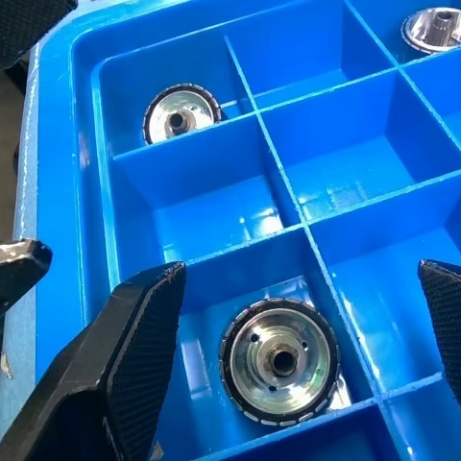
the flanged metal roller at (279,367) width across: 3 centimeters
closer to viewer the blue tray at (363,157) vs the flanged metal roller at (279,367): The flanged metal roller
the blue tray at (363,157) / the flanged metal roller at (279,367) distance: 10 centimeters
